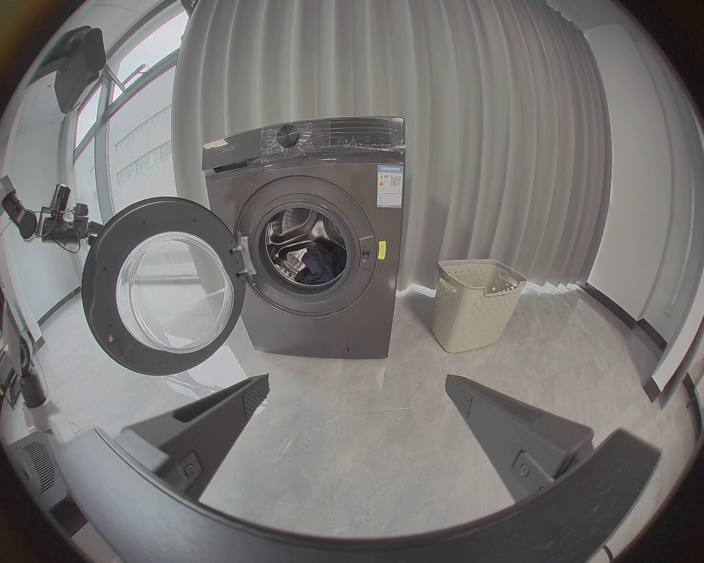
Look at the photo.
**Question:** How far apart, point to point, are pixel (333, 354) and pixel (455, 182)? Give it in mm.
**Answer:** 1093 millimeters

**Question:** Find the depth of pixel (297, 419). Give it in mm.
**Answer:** Close to 534 millimeters.

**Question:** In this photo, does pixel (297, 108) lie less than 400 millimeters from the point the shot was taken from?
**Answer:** No

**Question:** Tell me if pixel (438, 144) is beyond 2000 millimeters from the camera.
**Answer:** No

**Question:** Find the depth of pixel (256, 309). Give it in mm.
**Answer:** Looks like 667 millimeters.

